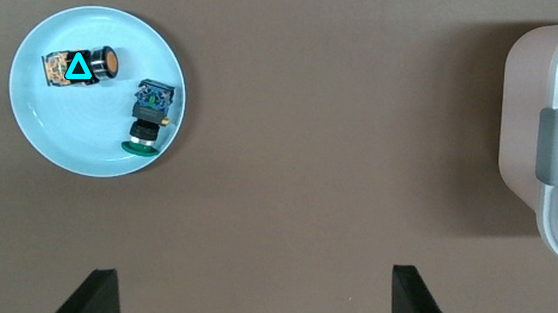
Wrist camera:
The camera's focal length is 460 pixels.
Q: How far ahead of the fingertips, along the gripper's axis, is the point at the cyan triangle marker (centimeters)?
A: 31.7cm
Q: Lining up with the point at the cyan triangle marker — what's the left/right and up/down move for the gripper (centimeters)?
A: 20.6cm left, 7.1cm up
